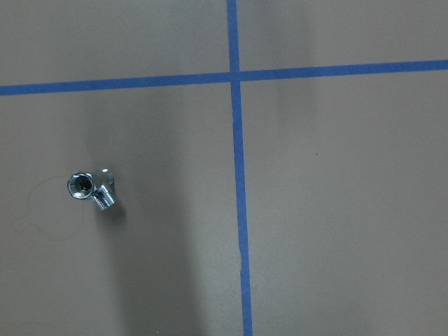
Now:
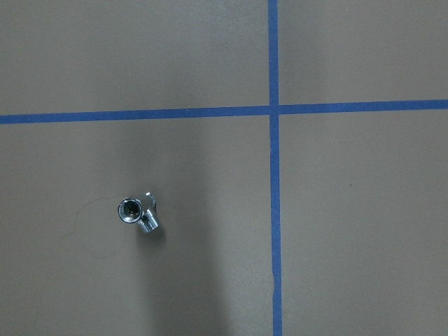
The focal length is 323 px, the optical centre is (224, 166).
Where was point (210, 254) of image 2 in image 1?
[173, 231]
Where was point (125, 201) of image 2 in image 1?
[75, 176]
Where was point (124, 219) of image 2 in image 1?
[74, 195]
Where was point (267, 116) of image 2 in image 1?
[228, 83]
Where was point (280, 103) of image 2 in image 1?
[241, 69]
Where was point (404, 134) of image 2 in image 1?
[372, 99]
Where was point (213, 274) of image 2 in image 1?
[178, 252]
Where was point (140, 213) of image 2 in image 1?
[92, 189]
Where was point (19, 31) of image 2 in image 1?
out of view
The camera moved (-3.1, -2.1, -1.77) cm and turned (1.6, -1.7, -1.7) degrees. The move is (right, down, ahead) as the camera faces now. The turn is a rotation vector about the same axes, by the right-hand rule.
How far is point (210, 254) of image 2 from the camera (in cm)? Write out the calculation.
In image 1: (173, 231)
Lens distortion: small
Without the rotation = (173, 231) rotated by (-1.6, 1.7, 1.7) degrees = (180, 239)
Disparity in x = 180 - 210 = -30 px
Pixels from centre = 180 - 224 = -44 px
Depth = (focal length × move right - pixels from centre × move ahead) / disparity = (323 × (-3.1) - (-44) × (-1.77)) / (-30) = (-1001.3 - 77.88) / (-30) = -1079.18 / (-30) = 36.0 cm
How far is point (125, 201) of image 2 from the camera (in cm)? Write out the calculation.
In image 1: (75, 176)
Lens distortion: small
Without the rotation = (75, 176) rotated by (-1.6, 1.7, 1.7) degrees = (86, 181)
Disparity in x = 86 - 125 = -39 px
Pixels from centre = 86 - 224 = -138 px
Depth = (focal length × move right - pixels from centre × move ahead) / disparity = (323 × (-3.1) - (-138) × (-1.77)) / (-39) = (-1001.3 - 244.26) / (-39) = -1245.56 / (-39) = 31.9 cm
